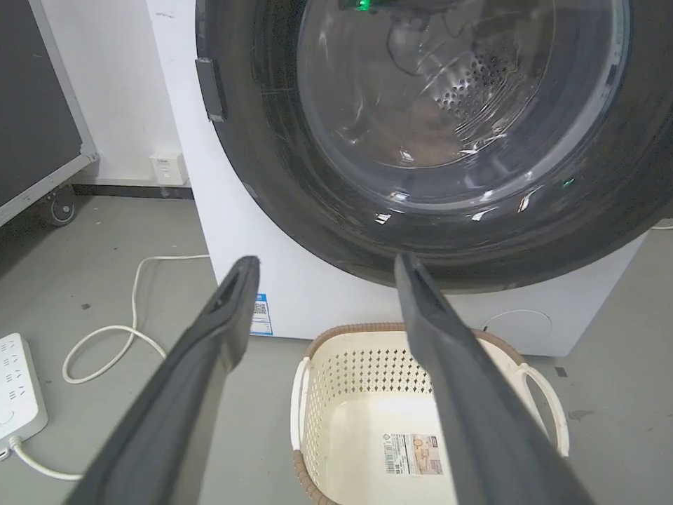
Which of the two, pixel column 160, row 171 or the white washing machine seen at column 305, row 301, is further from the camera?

Between pixel column 160, row 171 and the white washing machine seen at column 305, row 301, the greater distance from the camera belongs to pixel column 160, row 171.

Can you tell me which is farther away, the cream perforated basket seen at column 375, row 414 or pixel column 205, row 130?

Between the cream perforated basket seen at column 375, row 414 and pixel column 205, row 130, the greater distance from the camera belongs to the cream perforated basket seen at column 375, row 414.

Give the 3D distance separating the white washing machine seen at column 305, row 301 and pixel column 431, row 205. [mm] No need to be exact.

A string stretched from the white washing machine seen at column 305, row 301 to pixel column 431, row 205 would measure 263 millimetres.

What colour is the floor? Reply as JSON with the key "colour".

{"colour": "grey"}

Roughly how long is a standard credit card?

About 8.6 cm

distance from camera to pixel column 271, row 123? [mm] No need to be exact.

The z-distance from the camera to pixel column 271, row 123 is 377 millimetres.

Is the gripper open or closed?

It's open

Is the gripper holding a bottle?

No, it isn't

